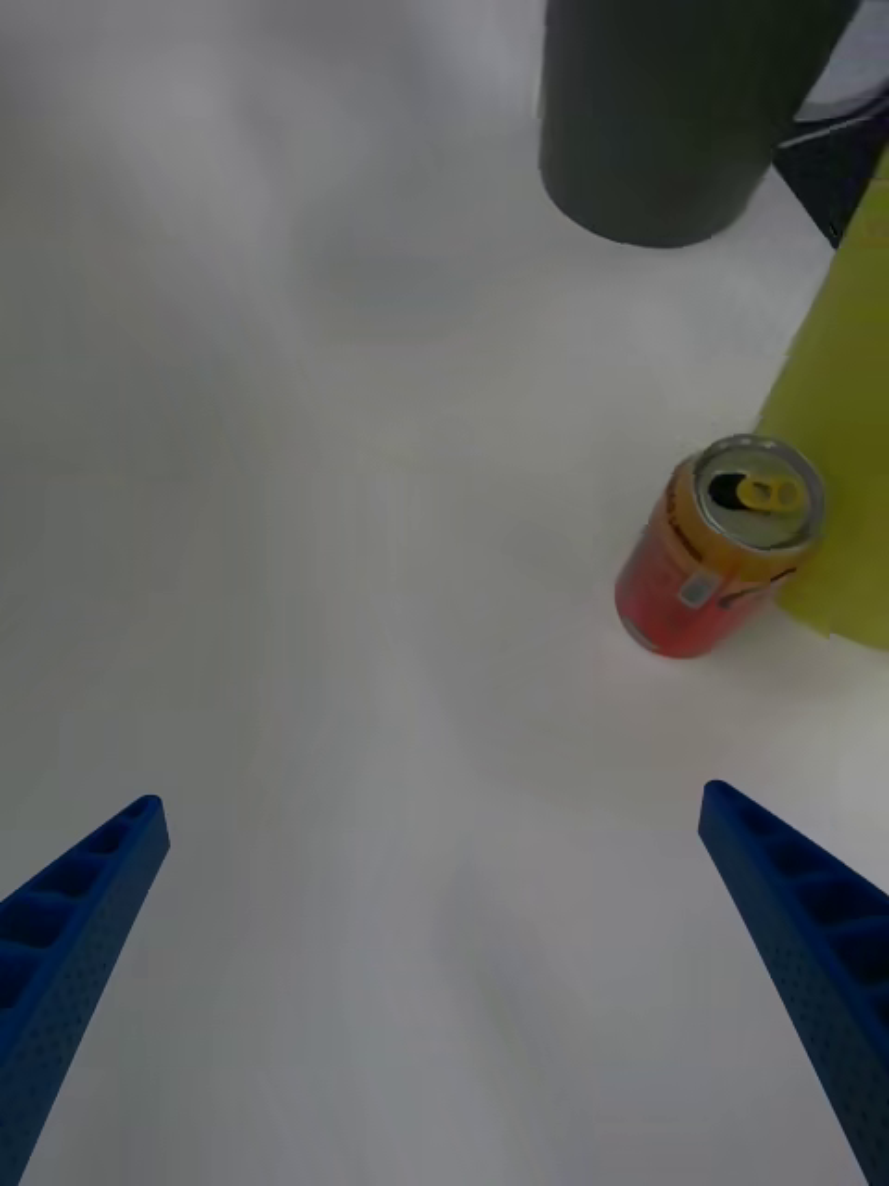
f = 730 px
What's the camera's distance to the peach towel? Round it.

I don't see any peach towel in this image.

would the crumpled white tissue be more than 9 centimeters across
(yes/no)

There isn't a crumpled white tissue in this view.

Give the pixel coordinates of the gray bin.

678,112

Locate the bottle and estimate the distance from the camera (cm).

I can't spot any bottle.

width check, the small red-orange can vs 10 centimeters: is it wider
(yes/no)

no

